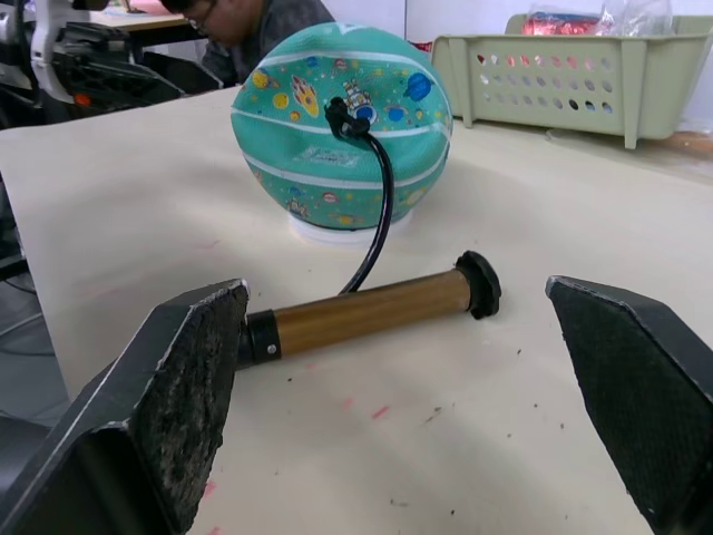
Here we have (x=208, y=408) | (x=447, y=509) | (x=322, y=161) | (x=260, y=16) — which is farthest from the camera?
(x=260, y=16)

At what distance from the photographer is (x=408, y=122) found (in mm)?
320

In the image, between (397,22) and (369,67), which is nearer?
(369,67)

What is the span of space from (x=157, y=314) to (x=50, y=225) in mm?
415

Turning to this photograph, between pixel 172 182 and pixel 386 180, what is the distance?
279 millimetres

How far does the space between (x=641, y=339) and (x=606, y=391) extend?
0.049ft

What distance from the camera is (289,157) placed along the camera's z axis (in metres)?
0.334

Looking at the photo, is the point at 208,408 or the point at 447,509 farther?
the point at 447,509

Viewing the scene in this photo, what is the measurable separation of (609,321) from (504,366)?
183 mm

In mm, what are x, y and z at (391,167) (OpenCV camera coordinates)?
(25, -67, 308)

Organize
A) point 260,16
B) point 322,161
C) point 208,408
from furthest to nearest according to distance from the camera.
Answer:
point 260,16, point 322,161, point 208,408

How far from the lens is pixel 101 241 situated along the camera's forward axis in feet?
1.237

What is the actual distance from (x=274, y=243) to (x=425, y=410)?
0.640 ft

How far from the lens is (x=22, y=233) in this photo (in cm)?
39.3

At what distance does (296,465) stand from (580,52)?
0.507 meters

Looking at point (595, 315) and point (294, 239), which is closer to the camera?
point (595, 315)

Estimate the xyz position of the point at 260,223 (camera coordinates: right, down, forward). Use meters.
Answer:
(-0.086, -0.036, 0.394)

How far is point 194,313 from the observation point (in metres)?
0.074

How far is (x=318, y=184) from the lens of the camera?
328 millimetres

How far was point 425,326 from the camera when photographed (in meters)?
0.281

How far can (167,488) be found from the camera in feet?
0.204

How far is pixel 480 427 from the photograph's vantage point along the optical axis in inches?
8.65

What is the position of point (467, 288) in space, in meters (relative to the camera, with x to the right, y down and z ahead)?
(0.072, 0.016, 0.284)
